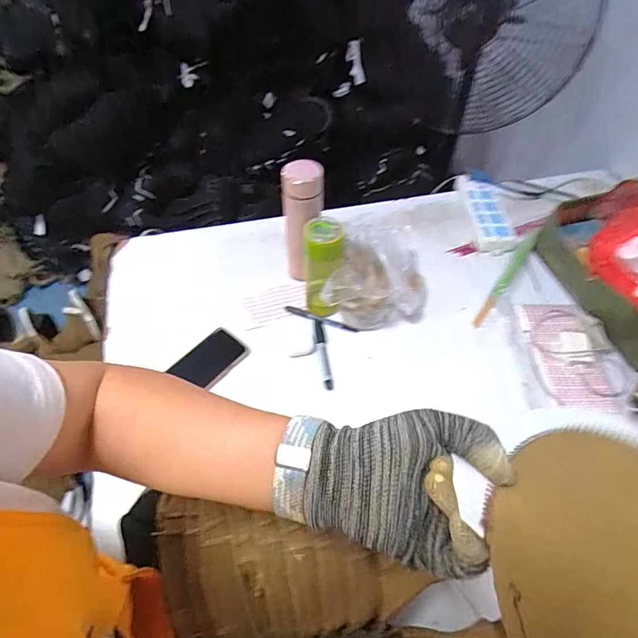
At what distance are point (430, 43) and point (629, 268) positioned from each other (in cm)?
101.2

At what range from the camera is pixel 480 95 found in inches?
46.63

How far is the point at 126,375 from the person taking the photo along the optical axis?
330mm

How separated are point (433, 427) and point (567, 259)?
0.738 m

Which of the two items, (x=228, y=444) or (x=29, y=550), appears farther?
(x=228, y=444)

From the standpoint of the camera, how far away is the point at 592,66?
1020mm

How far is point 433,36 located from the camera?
1269 mm

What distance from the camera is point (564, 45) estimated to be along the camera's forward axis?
1018 millimetres

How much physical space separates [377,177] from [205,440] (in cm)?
172.5

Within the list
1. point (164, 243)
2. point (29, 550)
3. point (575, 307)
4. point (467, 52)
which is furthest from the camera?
point (467, 52)

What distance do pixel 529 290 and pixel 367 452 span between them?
27.86 inches

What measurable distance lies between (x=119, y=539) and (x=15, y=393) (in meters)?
0.384

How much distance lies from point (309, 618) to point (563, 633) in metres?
0.294

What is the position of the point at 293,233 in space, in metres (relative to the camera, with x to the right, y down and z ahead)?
(-0.048, -0.160, 0.785)

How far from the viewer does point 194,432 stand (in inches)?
11.41

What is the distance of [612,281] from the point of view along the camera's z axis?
705 mm

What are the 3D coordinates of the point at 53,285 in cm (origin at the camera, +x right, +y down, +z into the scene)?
(-123.8, -15.8, 194.5)

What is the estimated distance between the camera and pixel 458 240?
3.034 ft

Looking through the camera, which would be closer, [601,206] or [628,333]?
[628,333]

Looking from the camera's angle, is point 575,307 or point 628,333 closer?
point 628,333

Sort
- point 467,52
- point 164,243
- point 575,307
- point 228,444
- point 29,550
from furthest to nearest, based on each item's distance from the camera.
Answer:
point 467,52 → point 164,243 → point 575,307 → point 228,444 → point 29,550

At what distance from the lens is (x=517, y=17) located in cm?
102.8

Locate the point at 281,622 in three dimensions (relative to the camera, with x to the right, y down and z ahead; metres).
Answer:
(-0.035, 0.288, 0.395)
